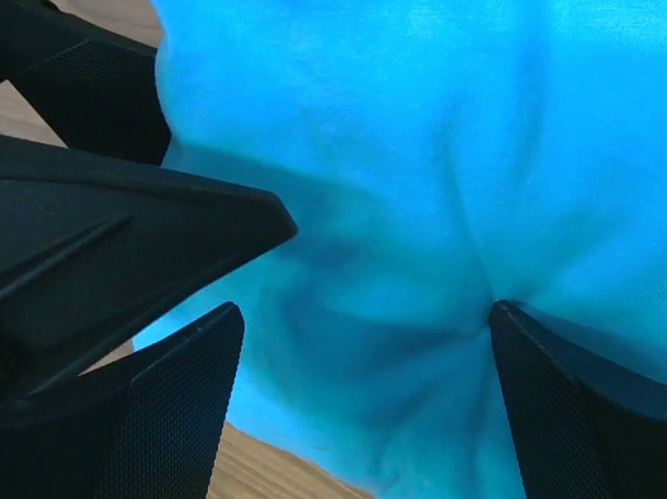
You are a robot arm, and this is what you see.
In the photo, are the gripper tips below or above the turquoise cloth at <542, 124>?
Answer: below
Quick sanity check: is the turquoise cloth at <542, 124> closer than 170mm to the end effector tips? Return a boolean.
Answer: true
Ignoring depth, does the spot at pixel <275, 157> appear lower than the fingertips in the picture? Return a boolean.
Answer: false
